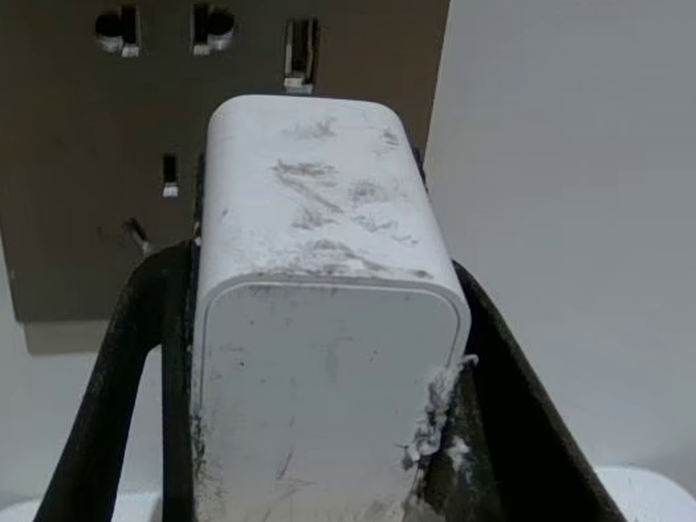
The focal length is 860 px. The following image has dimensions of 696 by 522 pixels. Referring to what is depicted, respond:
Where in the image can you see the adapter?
[320, 354]

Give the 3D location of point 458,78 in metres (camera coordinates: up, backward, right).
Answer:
(0.037, -0.182, 0.021)

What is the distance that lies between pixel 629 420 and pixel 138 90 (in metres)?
0.162

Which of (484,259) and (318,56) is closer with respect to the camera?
(318,56)

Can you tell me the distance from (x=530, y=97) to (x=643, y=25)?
2.5 centimetres

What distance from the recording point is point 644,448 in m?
0.252

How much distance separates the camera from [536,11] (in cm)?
17.9

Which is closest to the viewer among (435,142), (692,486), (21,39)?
(21,39)

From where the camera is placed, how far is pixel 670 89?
19.2cm

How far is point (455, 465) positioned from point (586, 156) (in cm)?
11.9

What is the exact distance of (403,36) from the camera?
0.162 meters

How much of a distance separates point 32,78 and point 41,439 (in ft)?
0.337

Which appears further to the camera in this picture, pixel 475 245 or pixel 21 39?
pixel 475 245

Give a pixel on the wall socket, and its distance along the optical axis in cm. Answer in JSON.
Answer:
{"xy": [64, 90], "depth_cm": 15.4}

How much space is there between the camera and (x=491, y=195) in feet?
0.651

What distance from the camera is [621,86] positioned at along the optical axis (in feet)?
0.625

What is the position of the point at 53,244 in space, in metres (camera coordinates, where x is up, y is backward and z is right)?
(0.004, -0.172, -0.061)

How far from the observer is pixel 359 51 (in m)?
0.162

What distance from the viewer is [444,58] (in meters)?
0.180
